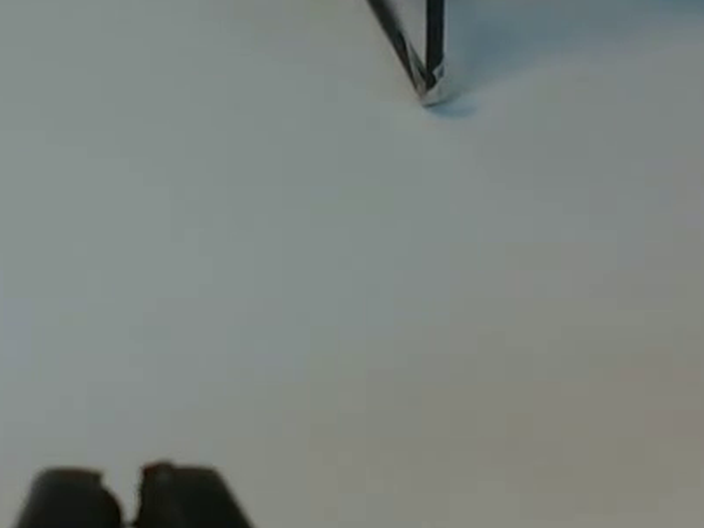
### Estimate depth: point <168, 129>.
Around 36.2 centimeters.

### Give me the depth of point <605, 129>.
Around 36.6 centimeters.

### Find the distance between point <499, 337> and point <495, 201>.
Around 3.9 centimeters.

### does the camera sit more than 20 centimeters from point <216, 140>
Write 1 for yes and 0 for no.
1

